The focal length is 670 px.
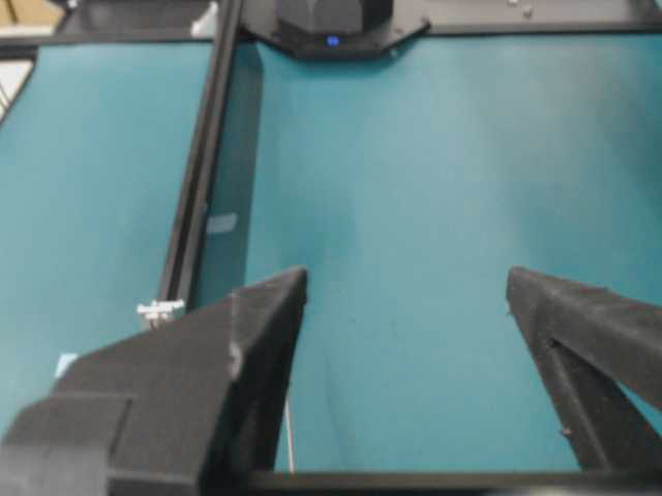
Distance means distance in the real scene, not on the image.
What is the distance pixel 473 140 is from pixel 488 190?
0.228 feet

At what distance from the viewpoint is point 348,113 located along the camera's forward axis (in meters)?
0.62

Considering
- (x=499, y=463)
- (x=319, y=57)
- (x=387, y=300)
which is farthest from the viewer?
(x=319, y=57)

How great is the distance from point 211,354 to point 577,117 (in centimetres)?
59.3

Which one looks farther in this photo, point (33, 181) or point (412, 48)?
point (412, 48)

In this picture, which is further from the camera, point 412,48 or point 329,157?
point 412,48

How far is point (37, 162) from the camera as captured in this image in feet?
1.88

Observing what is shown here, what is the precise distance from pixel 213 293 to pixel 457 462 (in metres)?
0.20

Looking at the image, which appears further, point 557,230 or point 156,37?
point 156,37

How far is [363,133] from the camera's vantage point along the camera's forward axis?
23.46 inches

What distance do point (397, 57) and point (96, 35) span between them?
1.069ft

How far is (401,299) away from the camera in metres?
0.46

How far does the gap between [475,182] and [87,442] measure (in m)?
0.50

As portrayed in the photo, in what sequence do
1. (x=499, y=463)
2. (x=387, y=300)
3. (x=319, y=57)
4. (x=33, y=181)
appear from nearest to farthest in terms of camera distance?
(x=499, y=463), (x=387, y=300), (x=33, y=181), (x=319, y=57)

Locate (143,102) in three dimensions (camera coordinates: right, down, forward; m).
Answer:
(-0.174, -0.147, 0.638)

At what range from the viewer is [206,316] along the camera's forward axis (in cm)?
10.4

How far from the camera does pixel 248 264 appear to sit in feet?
1.58

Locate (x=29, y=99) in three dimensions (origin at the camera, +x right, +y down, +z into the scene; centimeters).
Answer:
(-28.6, -15.2, 64.5)

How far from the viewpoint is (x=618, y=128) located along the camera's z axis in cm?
59.7

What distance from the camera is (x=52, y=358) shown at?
425mm

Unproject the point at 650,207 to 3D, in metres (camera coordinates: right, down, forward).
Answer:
(0.250, -0.039, 0.520)

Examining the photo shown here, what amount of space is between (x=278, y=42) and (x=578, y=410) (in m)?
0.62

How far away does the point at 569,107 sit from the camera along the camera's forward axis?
62.1 cm
